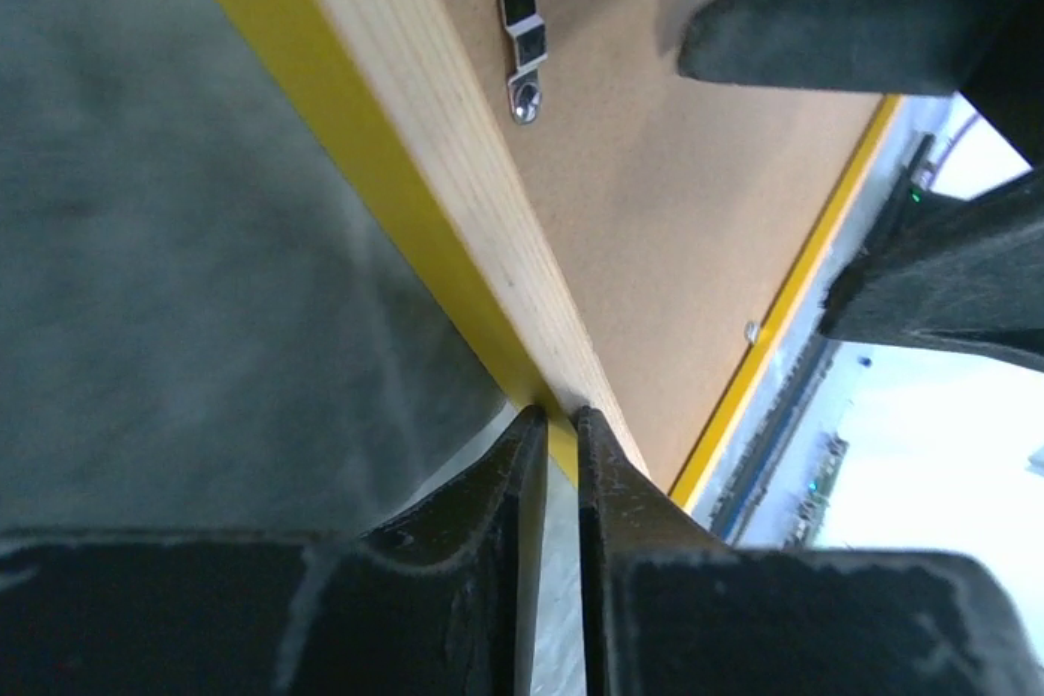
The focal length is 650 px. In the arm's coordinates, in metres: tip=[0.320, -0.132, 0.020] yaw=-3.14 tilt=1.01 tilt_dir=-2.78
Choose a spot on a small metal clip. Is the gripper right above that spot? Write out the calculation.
Small metal clip: at (526, 27)
Spot straight below the gripper: (517, 396)
Offset right in the picture ~ 0.000 m
Offset up in the picture ~ 0.081 m
Picture right, in the arm's axes = (cos(yaw), sin(yaw)) = (cos(-3.14), sin(-3.14)) = (-1.000, -0.002)
Picture up, in the arm's axes = (-sin(yaw), cos(yaw)) = (0.002, -1.000)
Move = offset right * picture right + offset up * picture up = 0.000 * (-1.000, -0.002) + 0.081 * (0.002, -1.000) = (0.000, -0.081) m
Target = tip + move = (0.320, -0.132) + (0.000, -0.081) = (0.320, -0.213) m
Distance to move = sqrt(0.000**2 + (-0.081)**2) = 0.081 m
Lined up (within 0.02 m)? 0.081 >= 0.02, so no
